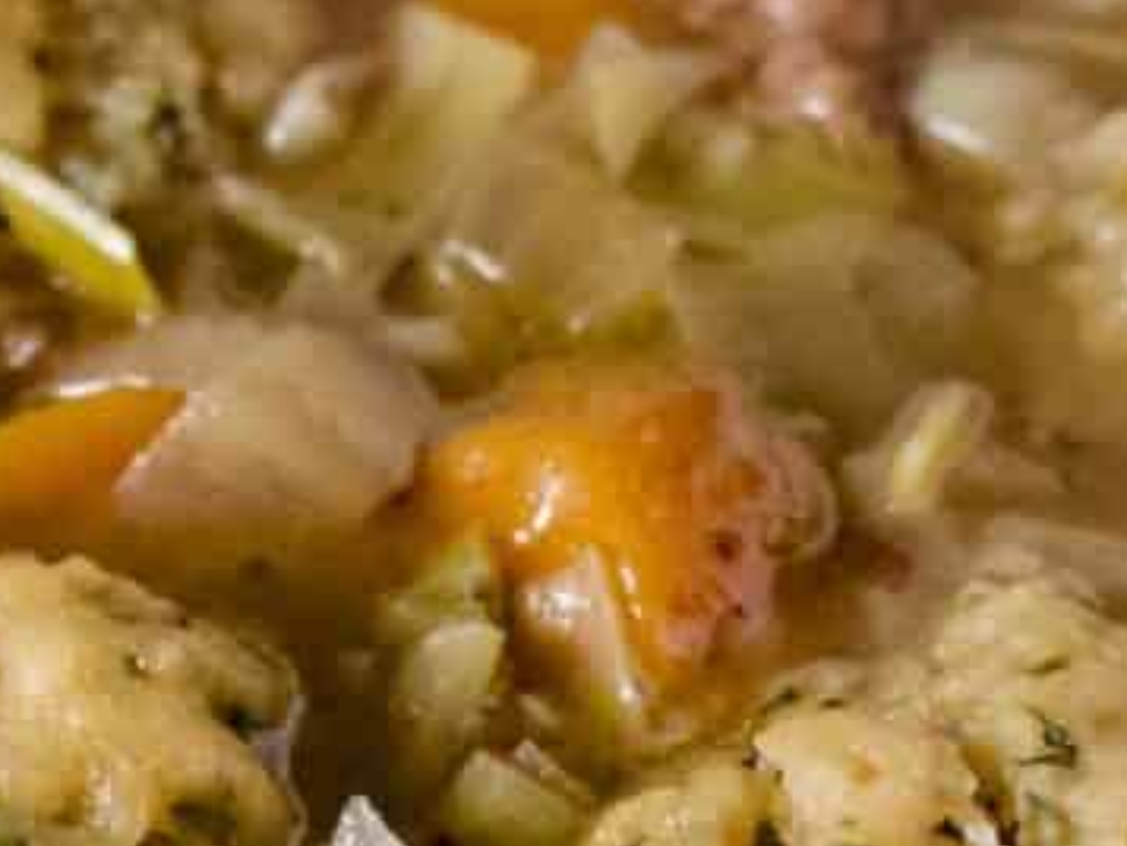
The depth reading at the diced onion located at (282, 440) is 41.4 centimetres.
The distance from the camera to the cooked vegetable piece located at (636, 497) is 40.4 centimetres.
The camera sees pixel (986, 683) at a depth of 38.6 centimetres.
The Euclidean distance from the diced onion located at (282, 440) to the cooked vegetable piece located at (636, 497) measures 2.4 centimetres.
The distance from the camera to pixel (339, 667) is 40.4 centimetres.
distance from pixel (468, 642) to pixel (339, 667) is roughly 0.9 centimetres
